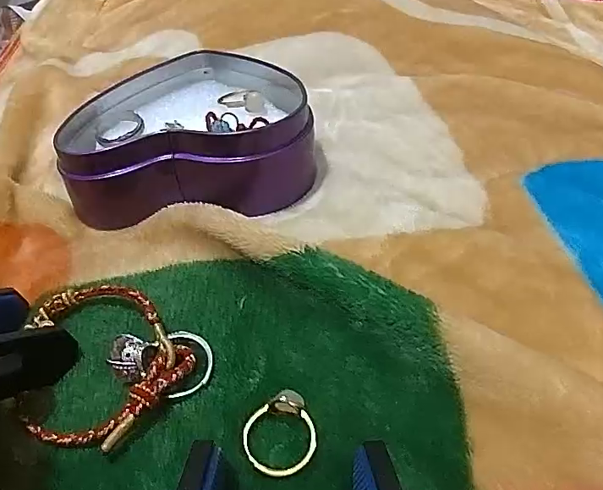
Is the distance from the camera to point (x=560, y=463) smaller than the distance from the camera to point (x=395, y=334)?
Yes
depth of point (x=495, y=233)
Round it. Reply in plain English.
Roughly 17 cm.
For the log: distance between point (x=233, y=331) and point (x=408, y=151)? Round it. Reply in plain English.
Estimated: 11 cm.
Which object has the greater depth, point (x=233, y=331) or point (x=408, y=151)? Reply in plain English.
That's point (x=408, y=151).
